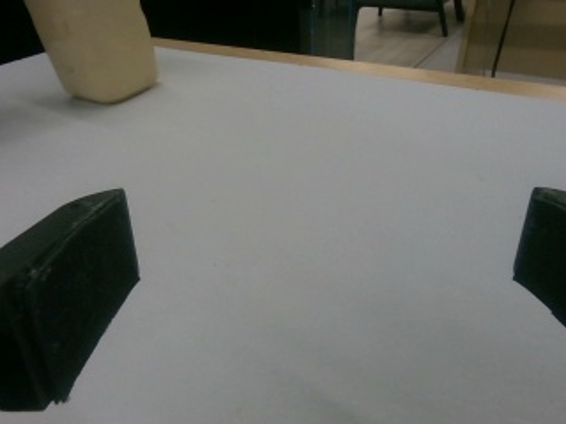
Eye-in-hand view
The camera's distance to pixel (519, 394) comes out to 13.8 cm.
Relative to the camera, pixel (62, 373) sits at a depth of 6.6 cm.
In this image, pixel (122, 359) is behind pixel (85, 255) by roughly 9.5 cm.
From the viewpoint of this photo, pixel (168, 227) is 23.8 cm away.
Looking through the camera, pixel (170, 380) is about 15.8 cm away.
The distance between the lens and pixel (39, 128) is 37.2 cm.
